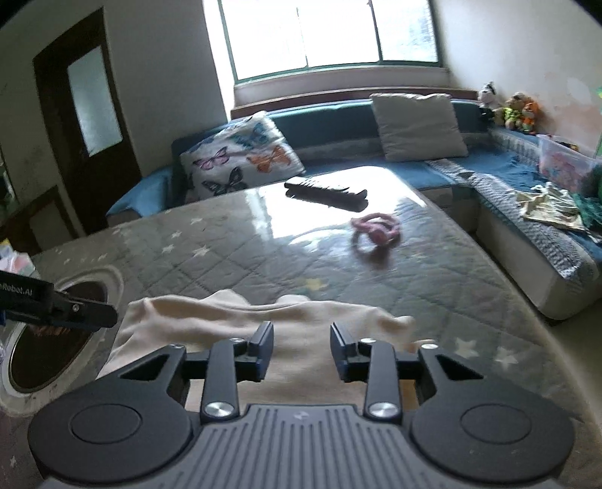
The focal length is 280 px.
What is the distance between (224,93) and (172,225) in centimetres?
167.1

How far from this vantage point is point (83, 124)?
175.9cm

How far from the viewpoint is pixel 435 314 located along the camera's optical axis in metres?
0.223

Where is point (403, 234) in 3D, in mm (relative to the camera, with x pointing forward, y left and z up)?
(329, -126, 34)

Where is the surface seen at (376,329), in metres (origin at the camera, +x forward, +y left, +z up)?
(0.179, -0.050, -0.045)

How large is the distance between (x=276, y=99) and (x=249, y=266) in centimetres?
206.2

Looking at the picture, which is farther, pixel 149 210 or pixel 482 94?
pixel 482 94

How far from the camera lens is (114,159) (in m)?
1.876

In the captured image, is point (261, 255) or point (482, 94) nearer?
point (261, 255)

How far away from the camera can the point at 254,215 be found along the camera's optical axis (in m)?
0.448

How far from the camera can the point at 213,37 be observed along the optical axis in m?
1.446

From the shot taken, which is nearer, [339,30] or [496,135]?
[496,135]

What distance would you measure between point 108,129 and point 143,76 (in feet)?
2.536

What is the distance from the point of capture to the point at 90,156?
1.872m

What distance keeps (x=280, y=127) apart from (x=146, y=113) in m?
1.019

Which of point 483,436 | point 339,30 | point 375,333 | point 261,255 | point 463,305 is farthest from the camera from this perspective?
point 339,30

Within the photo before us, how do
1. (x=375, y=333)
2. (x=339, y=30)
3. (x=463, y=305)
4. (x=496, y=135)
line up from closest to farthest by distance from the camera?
(x=375, y=333), (x=463, y=305), (x=496, y=135), (x=339, y=30)

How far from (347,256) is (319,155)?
61.03 inches

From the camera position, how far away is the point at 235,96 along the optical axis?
2098mm

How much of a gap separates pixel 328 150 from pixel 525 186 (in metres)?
1.207

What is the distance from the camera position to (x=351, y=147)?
1689 mm

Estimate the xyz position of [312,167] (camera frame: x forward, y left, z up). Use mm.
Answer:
(1611, -65, 566)

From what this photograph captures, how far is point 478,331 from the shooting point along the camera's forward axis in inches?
7.67
